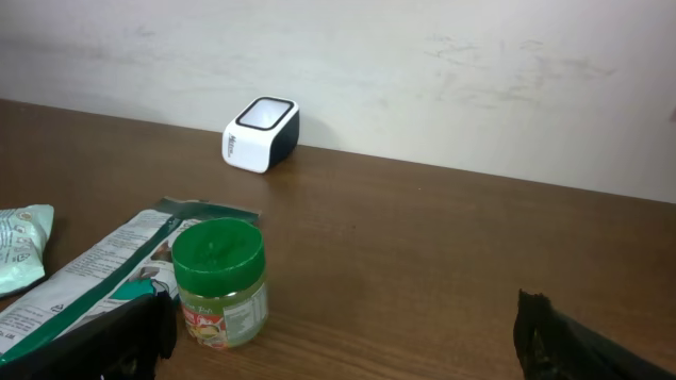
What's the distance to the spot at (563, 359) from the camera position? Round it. 0.08 meters
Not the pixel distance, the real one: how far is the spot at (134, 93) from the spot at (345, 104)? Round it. 0.44 meters
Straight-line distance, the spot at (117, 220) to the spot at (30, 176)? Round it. 0.20 meters
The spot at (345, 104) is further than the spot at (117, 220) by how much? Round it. 0.20 meters
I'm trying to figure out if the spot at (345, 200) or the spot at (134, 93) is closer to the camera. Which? the spot at (345, 200)
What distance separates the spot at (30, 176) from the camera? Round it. 0.49 meters
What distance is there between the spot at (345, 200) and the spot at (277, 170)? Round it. 0.14 meters
